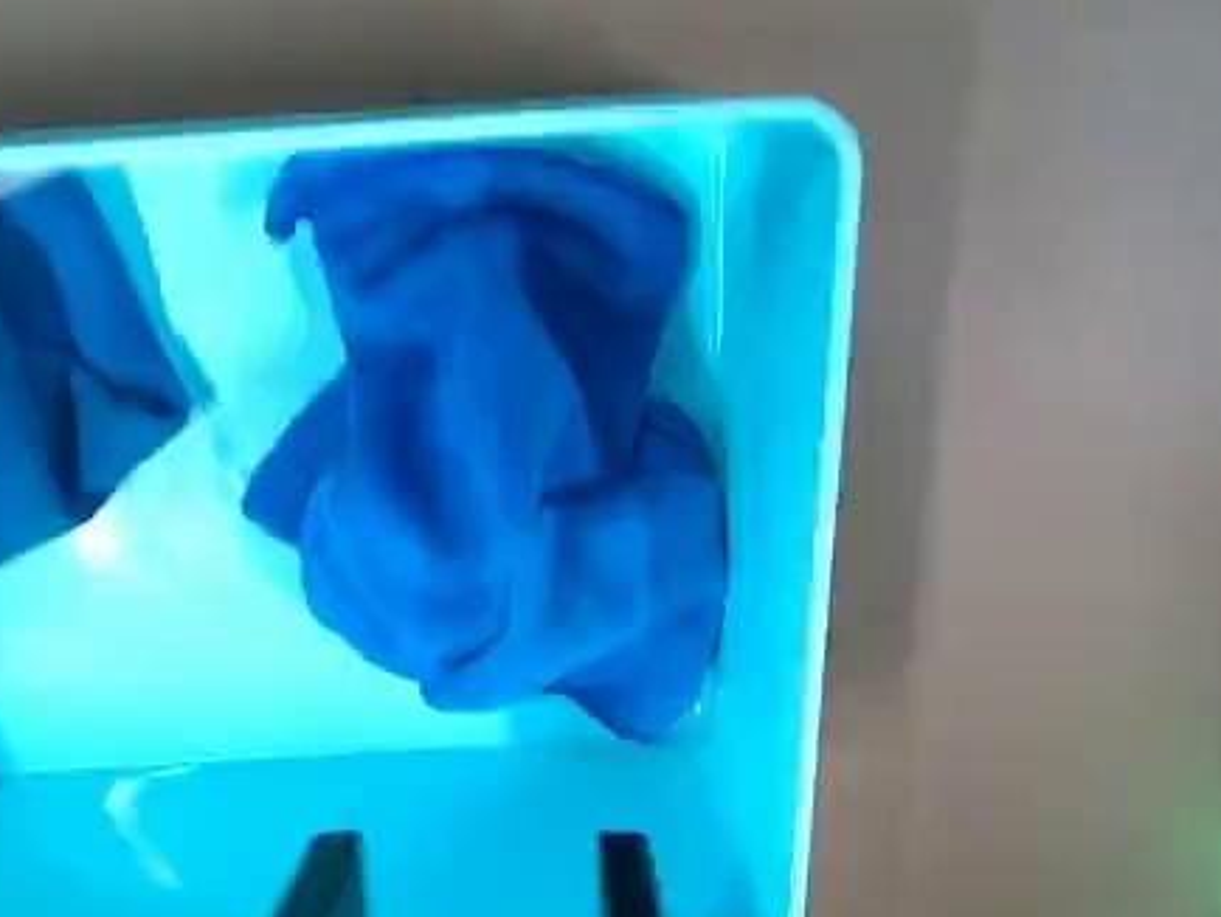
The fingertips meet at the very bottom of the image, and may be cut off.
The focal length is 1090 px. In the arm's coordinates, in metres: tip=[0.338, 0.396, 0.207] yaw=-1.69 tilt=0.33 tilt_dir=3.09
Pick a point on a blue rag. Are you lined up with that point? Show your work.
Blue rag: pixel (502, 518)
Going straight down, the gripper lands at: (502, 475)
Error right in the image: about 0.000 m
Error up in the image: about -0.012 m
Image right, in the arm's axes = (cos(yaw), sin(yaw)) = (cos(-1.69), sin(-1.69)) = (-0.119, -0.993)
Image up, in the arm's axes = (-sin(yaw), cos(yaw)) = (0.993, -0.119)
Move = error right * image right + error up * image up = 0.000 * (-0.119, -0.993) + (-0.012) * (0.993, -0.119) = (-0.012, 0.001) m
New position = tip + move = (0.338, 0.396) + (-0.012, 0.001) = (0.326, 0.397) m
Distance to move = sqrt((-0.012)^2 + 0.001^2) = 0.012 m
Lined up (within 0.02 m)? 0.012 < 0.02, so yes
